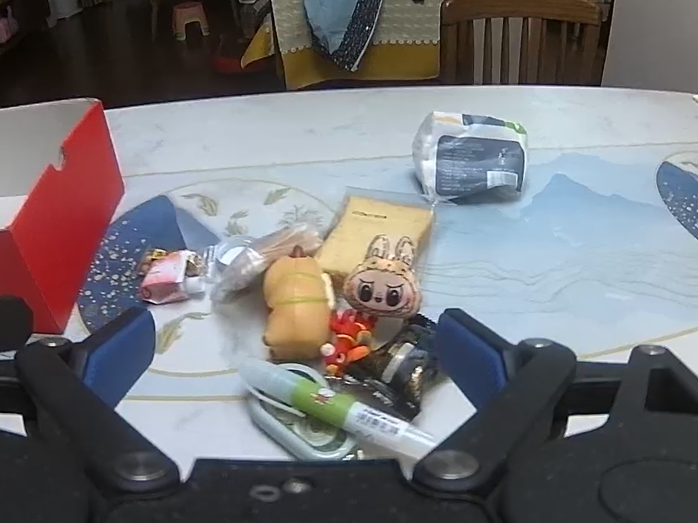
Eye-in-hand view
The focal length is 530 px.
Operator: Going straight to the dark wrapper from the plush toy, does the wrist move toward the image's left or right side?
Robot: right
Operator: From the camera's own point of view, is the box at (28, 231) toward its left or right?
Robot: left
